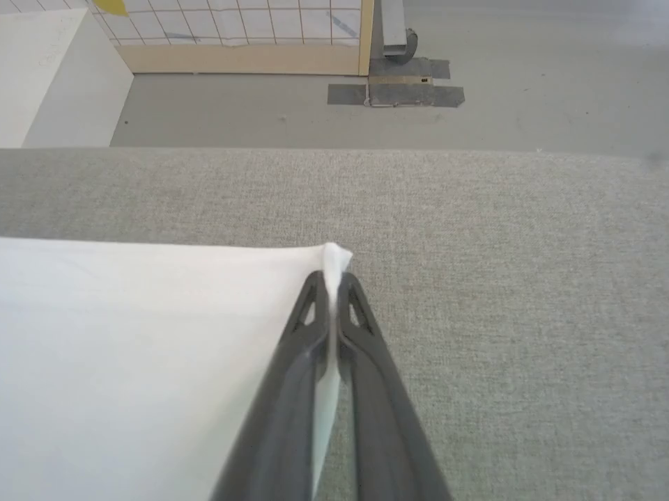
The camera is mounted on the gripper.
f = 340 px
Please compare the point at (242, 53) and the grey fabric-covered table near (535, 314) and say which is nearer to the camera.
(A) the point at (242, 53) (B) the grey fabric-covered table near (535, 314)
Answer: B
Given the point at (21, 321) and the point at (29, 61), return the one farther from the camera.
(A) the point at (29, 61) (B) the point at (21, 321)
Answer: A
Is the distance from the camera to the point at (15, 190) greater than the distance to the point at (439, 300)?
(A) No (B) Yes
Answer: B
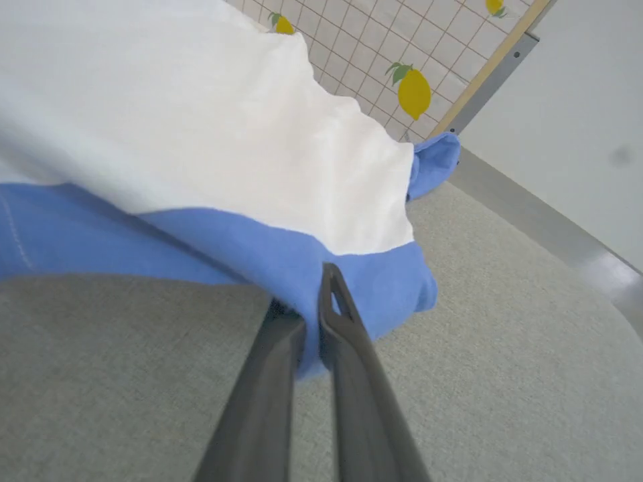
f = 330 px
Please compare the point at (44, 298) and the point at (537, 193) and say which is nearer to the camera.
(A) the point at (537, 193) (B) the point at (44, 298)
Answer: B
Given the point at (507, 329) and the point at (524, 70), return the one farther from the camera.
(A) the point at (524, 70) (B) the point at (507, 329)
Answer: A
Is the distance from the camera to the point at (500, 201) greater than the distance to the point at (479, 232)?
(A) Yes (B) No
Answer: A
